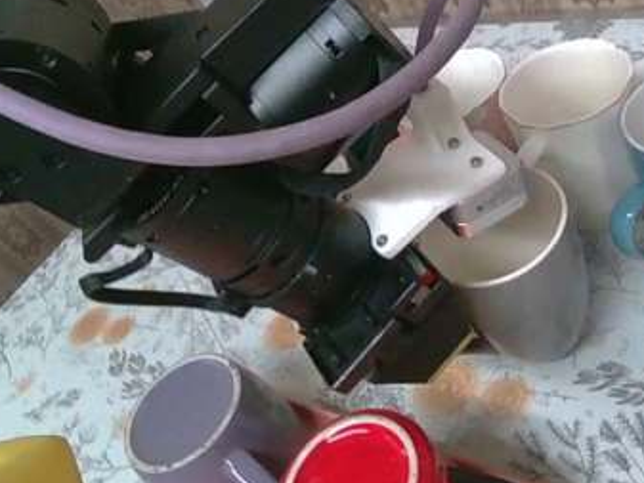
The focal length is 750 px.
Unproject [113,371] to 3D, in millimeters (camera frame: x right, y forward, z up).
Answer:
(-164, 637, -103)

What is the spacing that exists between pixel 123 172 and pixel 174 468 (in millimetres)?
211

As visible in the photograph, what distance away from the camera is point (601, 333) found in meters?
0.44

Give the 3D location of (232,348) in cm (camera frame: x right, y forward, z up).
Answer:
(-6.6, 58.9, -8.0)

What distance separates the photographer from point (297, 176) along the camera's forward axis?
0.29 metres

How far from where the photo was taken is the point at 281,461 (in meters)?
0.44

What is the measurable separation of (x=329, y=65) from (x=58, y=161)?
92mm

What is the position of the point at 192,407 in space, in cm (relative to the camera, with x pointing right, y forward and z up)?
(-7.0, 43.5, -9.1)

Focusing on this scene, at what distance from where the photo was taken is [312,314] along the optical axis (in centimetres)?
33.1

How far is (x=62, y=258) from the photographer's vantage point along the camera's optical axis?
0.80 meters

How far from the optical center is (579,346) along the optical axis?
0.44 m

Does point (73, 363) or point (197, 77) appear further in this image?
point (73, 363)

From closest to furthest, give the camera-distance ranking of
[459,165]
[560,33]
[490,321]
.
[459,165] < [490,321] < [560,33]

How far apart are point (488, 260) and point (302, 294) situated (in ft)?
0.47

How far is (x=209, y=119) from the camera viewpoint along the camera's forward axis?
0.883 ft

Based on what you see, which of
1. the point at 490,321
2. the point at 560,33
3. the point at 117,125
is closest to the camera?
the point at 117,125

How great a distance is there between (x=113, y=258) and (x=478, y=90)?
41.9cm

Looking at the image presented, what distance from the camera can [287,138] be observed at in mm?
215

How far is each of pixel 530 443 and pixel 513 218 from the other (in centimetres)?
12.7

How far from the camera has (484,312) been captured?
38.5cm

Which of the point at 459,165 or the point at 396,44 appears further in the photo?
the point at 459,165

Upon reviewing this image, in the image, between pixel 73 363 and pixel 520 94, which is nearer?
pixel 520 94

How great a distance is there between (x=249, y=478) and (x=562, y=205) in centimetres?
21.6
